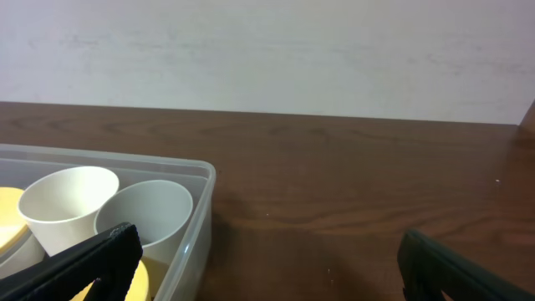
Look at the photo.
Distance from the fingertips to the yellow bowl at (x=13, y=228): 251 millimetres.
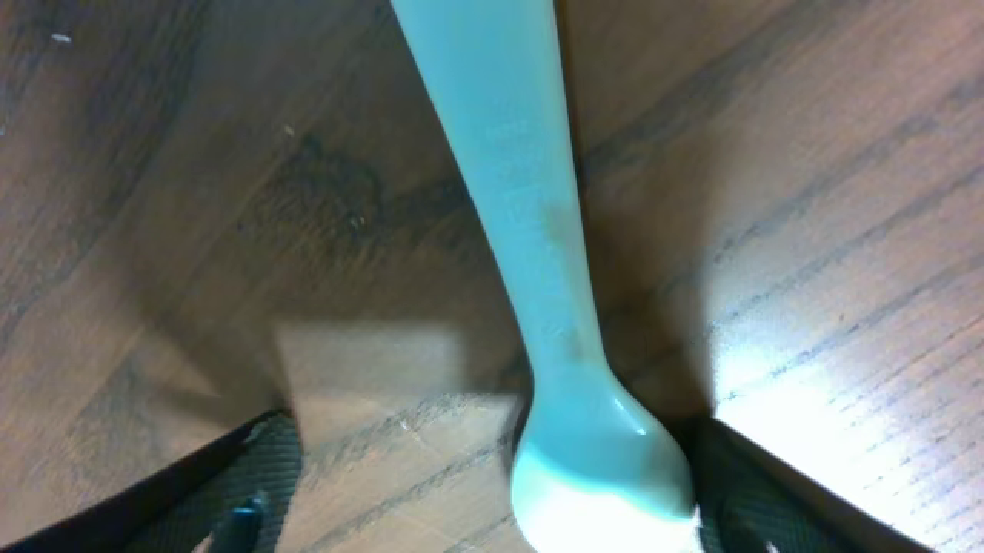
Distance from the fingertips to the spoon: 22 millimetres.
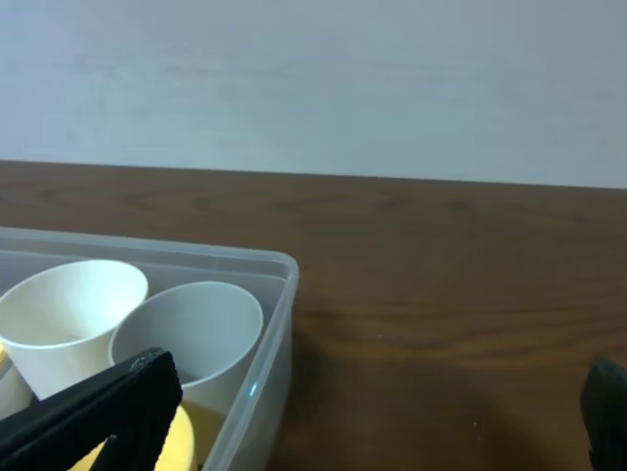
Distance from the fingertips to the yellow bowl at (x=175, y=450): 119 millimetres.
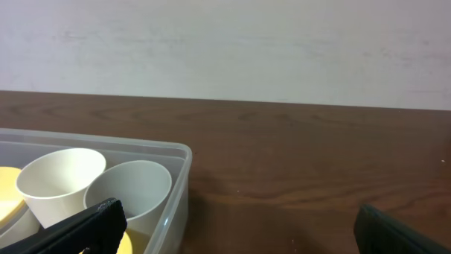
Distance from the fingertips to the yellow bowl at (x=124, y=249): 120 millimetres.
